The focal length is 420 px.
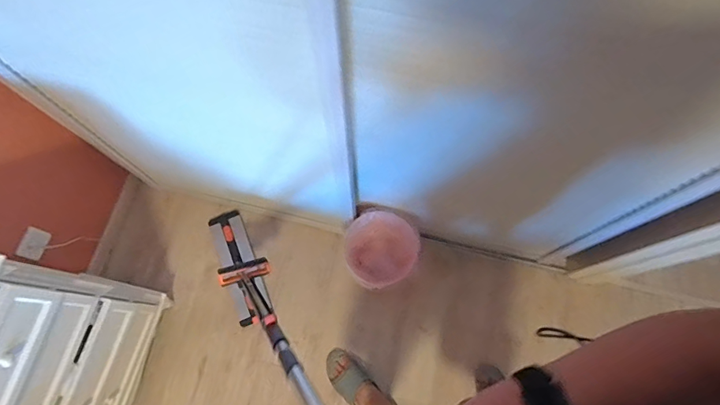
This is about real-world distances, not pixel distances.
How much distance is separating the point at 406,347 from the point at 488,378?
289mm

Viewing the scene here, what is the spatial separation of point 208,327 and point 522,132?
1.188 metres

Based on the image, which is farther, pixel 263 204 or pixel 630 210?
pixel 263 204

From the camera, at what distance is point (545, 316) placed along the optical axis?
143.3 cm

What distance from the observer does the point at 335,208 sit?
130.3cm

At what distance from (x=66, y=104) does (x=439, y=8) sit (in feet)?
3.204

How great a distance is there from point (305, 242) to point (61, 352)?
0.789m

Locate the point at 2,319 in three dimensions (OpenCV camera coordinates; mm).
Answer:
(-661, 216, 772)

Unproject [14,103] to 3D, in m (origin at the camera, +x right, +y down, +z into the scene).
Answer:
(-0.923, -0.265, 1.121)

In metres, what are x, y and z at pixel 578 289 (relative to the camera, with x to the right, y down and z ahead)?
(0.753, 0.301, 1.444)

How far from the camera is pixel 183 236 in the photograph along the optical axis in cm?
157.0

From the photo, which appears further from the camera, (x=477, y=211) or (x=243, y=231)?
(x=243, y=231)

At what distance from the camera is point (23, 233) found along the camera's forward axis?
46.42 inches

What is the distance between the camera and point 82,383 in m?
1.054

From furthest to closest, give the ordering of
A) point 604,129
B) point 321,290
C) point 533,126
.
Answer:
point 321,290 → point 533,126 → point 604,129

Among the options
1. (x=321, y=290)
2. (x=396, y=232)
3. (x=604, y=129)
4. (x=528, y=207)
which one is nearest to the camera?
(x=604, y=129)

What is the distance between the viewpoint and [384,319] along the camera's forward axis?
1.467 meters

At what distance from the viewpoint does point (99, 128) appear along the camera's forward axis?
3.908 ft

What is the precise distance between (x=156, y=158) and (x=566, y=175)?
3.960ft

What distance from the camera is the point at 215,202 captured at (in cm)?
157.1

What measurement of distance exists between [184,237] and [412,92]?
1.122 metres

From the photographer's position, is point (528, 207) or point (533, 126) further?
point (528, 207)

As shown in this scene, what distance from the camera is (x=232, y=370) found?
1423mm
